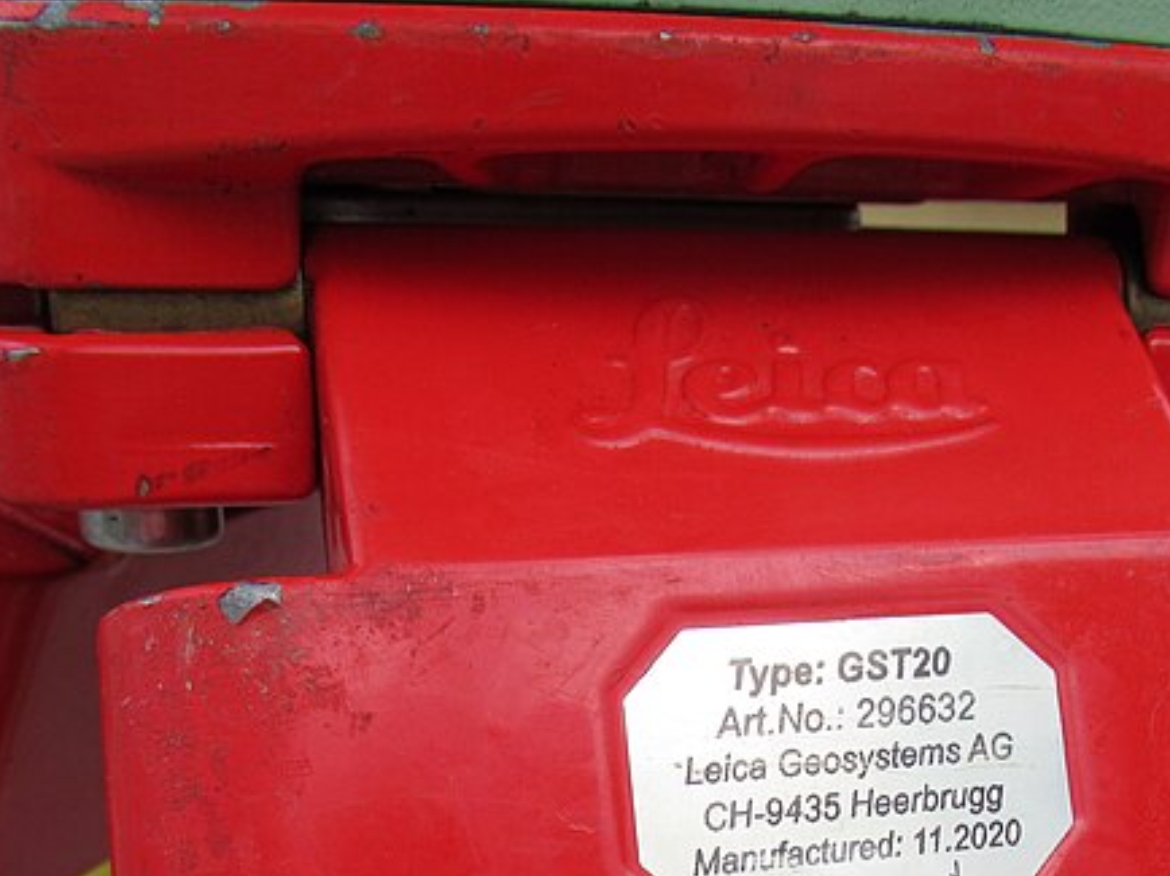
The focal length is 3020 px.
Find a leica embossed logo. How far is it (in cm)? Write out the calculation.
Location: (777, 397)
Edges: (610, 381), (993, 419)
Apparent size = √((993 - 610)² + (419 - 381)²) = 385 px
True size ≈ 4.0 cm
Distance = focal length × true size / apparent size = 3020 × 4.0 / 385 = 31.4 cm
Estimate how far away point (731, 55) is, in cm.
29.3
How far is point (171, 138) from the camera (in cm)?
29.0
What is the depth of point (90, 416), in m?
0.305
